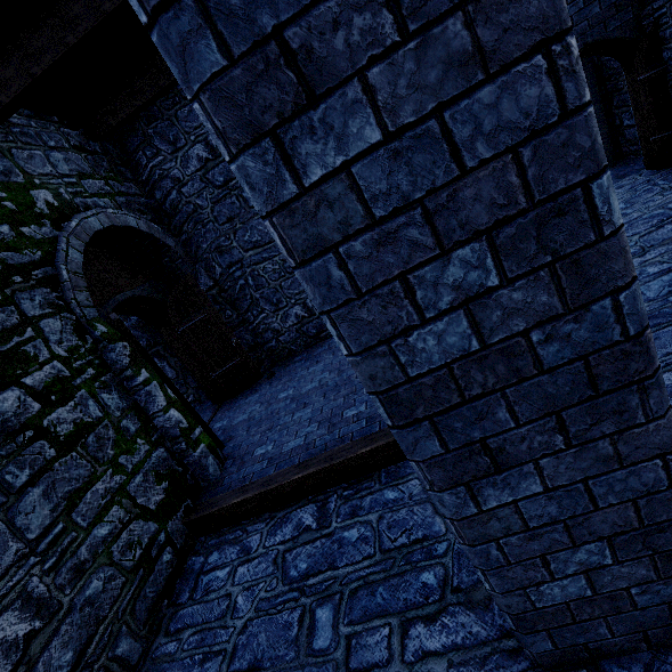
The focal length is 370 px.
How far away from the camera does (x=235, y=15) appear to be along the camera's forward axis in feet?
3.21

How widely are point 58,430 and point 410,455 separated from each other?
13.2ft

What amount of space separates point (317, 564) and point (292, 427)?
2173 mm

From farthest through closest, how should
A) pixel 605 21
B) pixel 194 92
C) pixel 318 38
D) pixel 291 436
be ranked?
1. pixel 605 21
2. pixel 291 436
3. pixel 194 92
4. pixel 318 38

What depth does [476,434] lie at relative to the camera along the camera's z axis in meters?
1.43

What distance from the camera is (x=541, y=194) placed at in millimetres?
1073

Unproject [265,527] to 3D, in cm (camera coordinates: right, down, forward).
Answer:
(-83, 227, 432)

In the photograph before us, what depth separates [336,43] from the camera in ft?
3.22

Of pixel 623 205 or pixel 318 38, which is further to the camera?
pixel 623 205

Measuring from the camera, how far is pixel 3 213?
4.45m

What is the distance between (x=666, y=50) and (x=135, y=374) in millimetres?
10201

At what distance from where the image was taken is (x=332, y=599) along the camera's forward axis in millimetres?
3084

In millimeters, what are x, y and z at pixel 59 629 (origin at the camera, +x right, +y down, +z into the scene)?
(-2361, 2517, 3181)

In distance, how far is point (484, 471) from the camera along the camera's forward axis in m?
1.50

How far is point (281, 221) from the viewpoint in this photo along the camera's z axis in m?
1.17

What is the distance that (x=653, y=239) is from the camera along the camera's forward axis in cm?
527

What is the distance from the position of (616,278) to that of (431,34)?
91 centimetres

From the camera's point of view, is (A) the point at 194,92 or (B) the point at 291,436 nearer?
(A) the point at 194,92

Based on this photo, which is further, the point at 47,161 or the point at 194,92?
the point at 47,161

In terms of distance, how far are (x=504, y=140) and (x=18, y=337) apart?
4860 mm

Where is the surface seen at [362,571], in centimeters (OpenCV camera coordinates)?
(23, 206, 316)

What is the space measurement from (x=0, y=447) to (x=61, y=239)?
2848mm

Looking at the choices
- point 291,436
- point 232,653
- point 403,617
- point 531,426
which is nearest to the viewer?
point 531,426
